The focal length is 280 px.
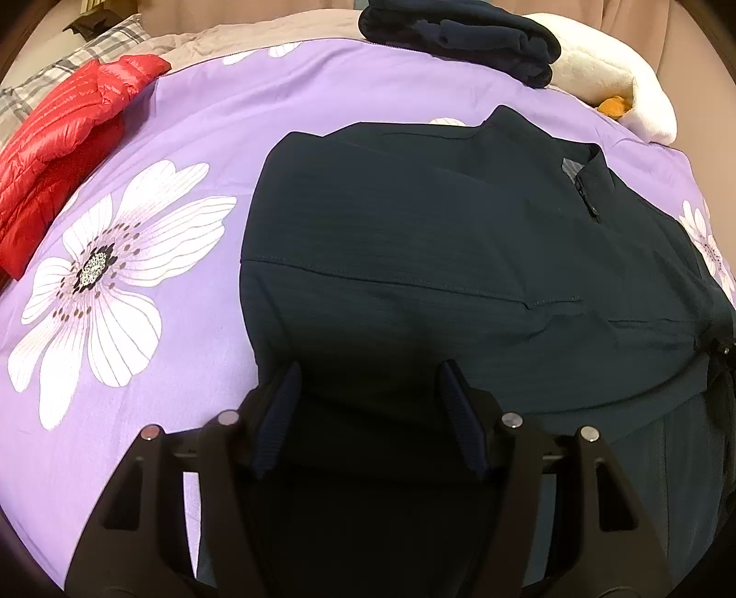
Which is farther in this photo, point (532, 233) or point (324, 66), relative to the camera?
point (324, 66)

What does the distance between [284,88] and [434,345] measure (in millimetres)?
358

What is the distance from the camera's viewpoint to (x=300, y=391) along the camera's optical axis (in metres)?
0.116

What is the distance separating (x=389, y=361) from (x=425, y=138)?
189mm

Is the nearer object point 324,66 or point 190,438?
point 190,438

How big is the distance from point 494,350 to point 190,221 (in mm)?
214

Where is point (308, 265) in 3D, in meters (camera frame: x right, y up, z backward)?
(-0.028, 0.013, -0.129)

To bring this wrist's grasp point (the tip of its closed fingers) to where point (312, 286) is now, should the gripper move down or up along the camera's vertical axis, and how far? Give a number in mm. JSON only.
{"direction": "up", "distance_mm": 37}

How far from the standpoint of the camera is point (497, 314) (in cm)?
13.2

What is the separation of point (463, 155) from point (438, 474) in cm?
22.4

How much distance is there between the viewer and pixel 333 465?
0.106 meters

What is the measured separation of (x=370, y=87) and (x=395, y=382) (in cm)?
35.1

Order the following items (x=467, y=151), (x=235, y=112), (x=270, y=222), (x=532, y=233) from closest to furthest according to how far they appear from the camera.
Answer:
(x=270, y=222)
(x=532, y=233)
(x=467, y=151)
(x=235, y=112)

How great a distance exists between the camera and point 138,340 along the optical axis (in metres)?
0.123

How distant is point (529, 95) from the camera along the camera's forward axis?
30.1 centimetres

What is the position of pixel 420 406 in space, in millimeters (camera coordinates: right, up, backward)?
(23, -51, -117)

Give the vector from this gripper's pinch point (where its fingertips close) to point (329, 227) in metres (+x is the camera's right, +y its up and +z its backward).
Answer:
(-0.019, 0.067, -0.006)

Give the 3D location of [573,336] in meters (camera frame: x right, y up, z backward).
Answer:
(0.123, -0.026, -0.136)

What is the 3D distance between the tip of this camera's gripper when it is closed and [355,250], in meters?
0.055

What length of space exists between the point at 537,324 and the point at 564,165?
0.731 feet

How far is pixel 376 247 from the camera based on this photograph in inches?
5.33

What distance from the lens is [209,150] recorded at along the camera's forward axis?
23.0cm

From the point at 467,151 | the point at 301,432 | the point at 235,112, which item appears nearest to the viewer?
the point at 301,432

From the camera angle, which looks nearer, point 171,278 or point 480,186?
point 171,278

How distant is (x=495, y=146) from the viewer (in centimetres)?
22.0

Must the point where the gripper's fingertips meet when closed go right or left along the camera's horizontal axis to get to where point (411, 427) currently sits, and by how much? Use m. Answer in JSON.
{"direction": "right", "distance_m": 0.019}

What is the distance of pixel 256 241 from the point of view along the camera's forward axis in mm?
132
